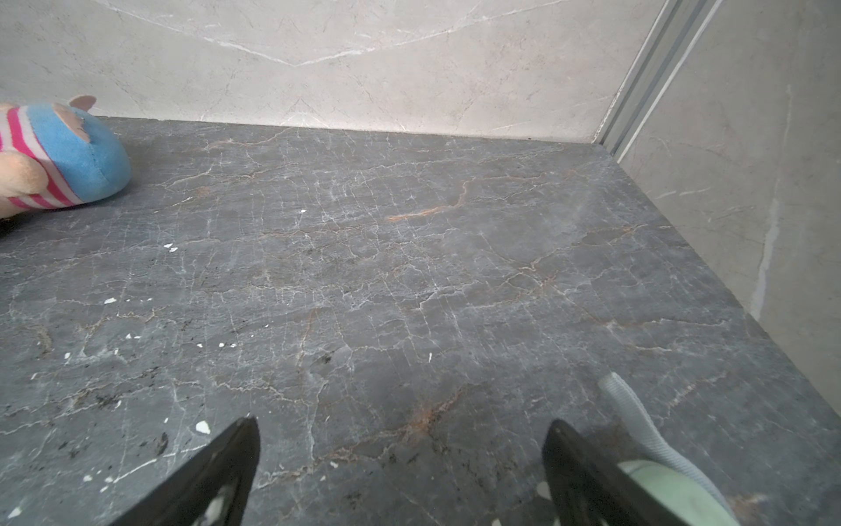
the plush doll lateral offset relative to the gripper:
260 millimeters to the left
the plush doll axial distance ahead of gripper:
181 millimeters
